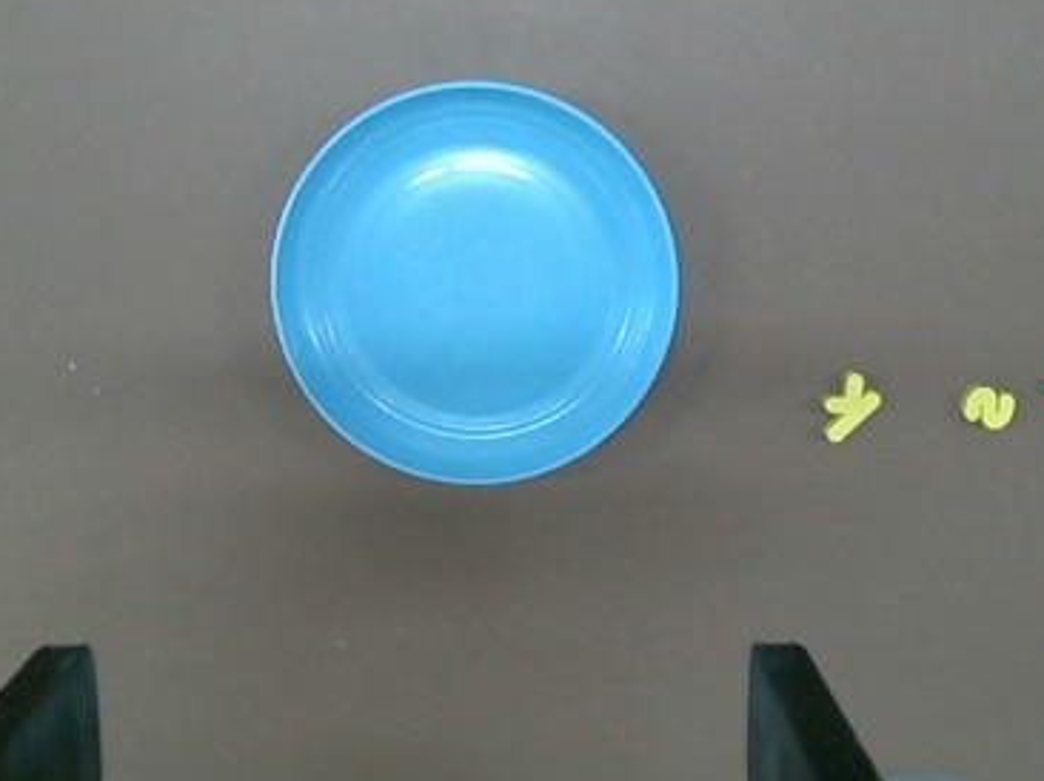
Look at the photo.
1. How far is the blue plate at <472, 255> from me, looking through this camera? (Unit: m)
~0.554 m.
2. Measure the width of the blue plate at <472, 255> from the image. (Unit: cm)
~19.7 cm.
